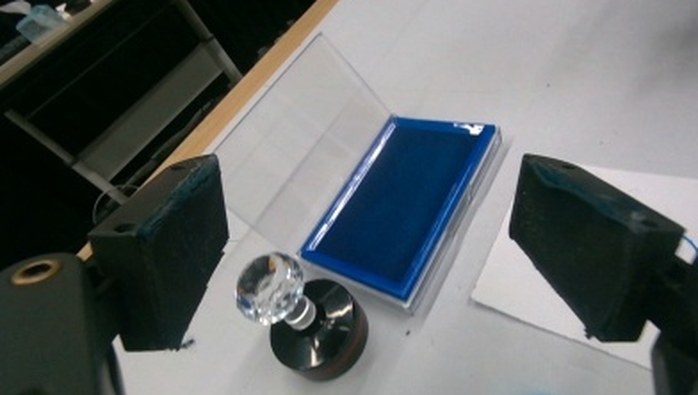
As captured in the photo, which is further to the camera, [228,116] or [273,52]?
[273,52]

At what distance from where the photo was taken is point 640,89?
0.24 m

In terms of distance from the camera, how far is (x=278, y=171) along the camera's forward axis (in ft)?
0.86

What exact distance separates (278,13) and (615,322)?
229.4cm

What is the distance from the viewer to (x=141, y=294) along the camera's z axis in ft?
0.23

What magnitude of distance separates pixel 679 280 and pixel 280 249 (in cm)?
23.9

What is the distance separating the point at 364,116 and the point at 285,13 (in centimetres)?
206.9

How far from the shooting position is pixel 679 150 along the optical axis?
0.687ft

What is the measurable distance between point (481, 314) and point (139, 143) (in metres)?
1.71

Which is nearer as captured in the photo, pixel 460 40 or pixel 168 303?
pixel 168 303

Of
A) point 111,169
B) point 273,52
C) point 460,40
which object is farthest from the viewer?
point 111,169

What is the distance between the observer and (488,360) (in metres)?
0.18

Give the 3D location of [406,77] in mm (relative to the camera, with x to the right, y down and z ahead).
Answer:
(53, -111, 358)

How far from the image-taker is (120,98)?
4.987ft

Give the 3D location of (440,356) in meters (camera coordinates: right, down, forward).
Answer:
(0.046, 0.081, 0.193)

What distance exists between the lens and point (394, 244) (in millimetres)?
229

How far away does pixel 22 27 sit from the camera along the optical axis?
3.272 ft

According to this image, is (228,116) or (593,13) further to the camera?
(228,116)

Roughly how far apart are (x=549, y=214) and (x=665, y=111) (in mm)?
203

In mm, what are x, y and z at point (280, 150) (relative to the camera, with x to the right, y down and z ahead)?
(-47, -32, 263)

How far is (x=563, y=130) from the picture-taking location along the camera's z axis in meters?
0.25

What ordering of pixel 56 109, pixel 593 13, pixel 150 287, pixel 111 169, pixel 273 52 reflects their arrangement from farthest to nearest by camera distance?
pixel 111 169
pixel 56 109
pixel 273 52
pixel 593 13
pixel 150 287
